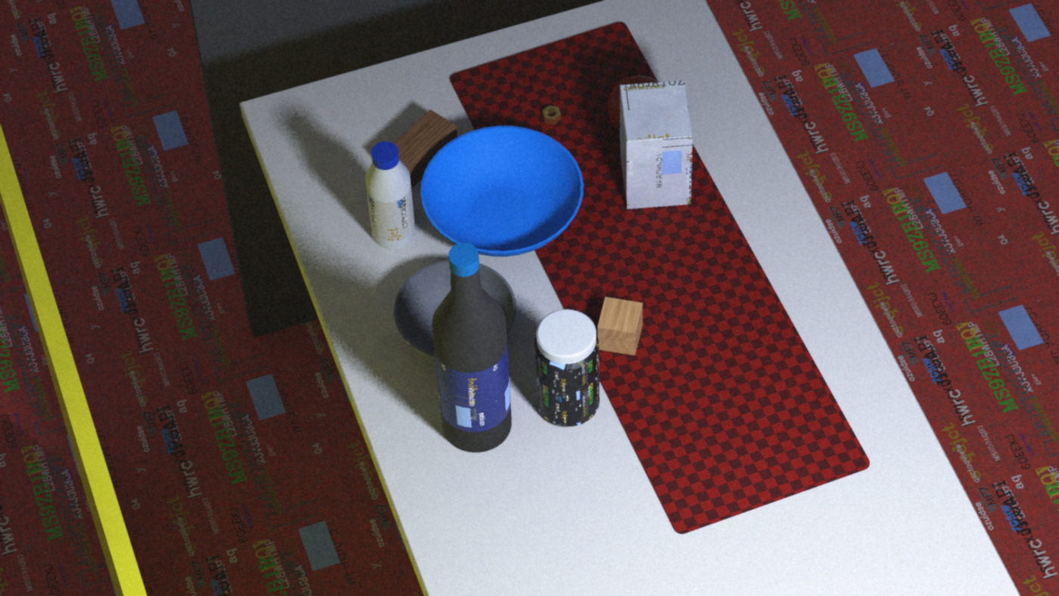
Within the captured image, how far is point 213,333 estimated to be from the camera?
4.00m

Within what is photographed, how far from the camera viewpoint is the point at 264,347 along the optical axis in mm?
3978

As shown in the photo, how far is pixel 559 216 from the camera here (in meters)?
3.17

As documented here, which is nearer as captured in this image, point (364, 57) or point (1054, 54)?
point (364, 57)

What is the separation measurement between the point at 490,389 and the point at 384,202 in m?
0.30

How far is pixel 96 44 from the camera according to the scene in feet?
14.21

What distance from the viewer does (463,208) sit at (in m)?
3.19

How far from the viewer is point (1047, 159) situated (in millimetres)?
4141

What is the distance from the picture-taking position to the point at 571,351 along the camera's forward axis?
2914 mm

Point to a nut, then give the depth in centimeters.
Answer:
(551, 111), 327.3 centimeters

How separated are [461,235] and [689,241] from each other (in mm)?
258

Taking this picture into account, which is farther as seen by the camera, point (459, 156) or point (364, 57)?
point (364, 57)

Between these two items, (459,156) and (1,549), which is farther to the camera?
(1,549)

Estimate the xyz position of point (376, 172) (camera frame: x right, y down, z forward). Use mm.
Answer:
(-168, -138, 3077)

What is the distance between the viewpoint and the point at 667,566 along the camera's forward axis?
2911 mm

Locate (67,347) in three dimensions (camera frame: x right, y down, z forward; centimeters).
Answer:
(-45.0, 4.8, 272.6)

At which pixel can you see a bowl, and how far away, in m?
[502,190], 3.206 m

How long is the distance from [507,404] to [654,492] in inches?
7.14

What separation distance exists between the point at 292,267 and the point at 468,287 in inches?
44.28
